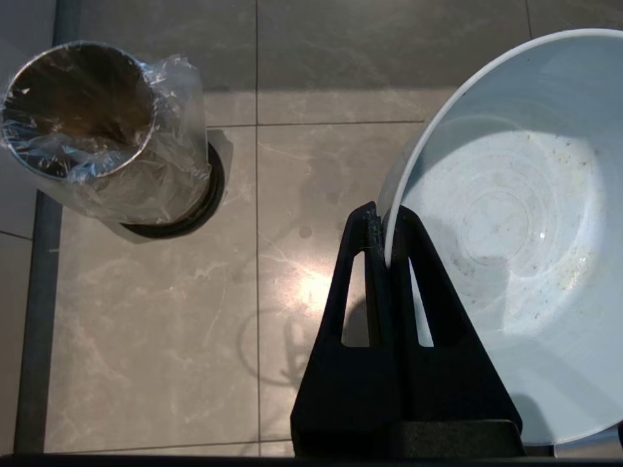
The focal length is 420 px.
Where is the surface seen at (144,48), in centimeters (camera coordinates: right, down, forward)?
(-33.7, -37.5, 88.7)

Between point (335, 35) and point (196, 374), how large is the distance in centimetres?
72.6

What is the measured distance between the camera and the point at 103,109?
0.660 m

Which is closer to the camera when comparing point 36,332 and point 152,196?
point 152,196

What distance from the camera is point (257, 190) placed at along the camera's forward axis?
832 millimetres

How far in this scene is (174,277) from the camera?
804mm

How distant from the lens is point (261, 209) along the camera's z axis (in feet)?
2.705

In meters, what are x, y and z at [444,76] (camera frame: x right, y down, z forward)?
(0.281, -0.330, 0.867)

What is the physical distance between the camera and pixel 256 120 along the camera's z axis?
2.810 feet

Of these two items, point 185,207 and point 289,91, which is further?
point 289,91

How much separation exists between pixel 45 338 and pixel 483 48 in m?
1.035

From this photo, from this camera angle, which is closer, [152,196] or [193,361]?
[152,196]

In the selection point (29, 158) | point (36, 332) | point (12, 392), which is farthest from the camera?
point (36, 332)

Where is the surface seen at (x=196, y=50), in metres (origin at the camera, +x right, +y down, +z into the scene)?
(-0.232, -0.375, 0.885)

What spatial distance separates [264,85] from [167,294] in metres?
0.453

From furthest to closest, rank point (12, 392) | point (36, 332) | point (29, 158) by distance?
point (36, 332), point (12, 392), point (29, 158)

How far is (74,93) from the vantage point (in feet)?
2.029

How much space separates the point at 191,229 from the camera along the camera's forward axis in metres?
0.820

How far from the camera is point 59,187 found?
1.769 feet

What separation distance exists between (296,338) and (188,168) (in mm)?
355

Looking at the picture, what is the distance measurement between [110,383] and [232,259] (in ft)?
0.997

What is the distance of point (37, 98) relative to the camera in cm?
58.8

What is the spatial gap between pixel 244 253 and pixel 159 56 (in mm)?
441
